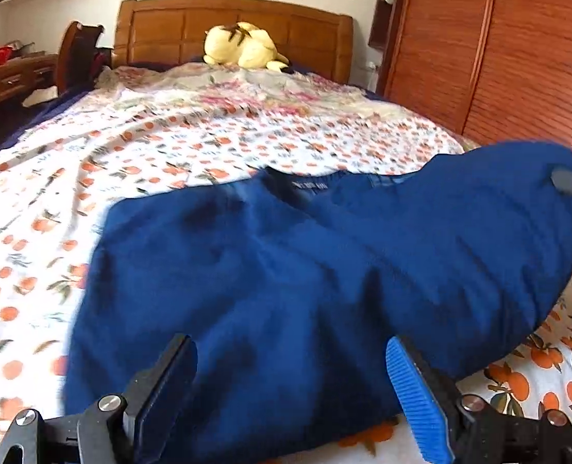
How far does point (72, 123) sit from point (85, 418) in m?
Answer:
The distance is about 0.885m.
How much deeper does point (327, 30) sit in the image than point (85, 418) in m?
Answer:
Depth difference is 1.646m.
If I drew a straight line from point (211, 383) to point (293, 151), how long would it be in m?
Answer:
Straight line: 0.520m.
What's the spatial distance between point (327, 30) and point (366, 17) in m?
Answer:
About 0.336m.
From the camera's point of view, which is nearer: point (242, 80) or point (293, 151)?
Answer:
The closer one is point (293, 151).
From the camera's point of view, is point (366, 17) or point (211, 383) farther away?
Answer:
Farther: point (366, 17)
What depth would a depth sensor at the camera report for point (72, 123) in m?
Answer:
Somewhere near 0.683m.
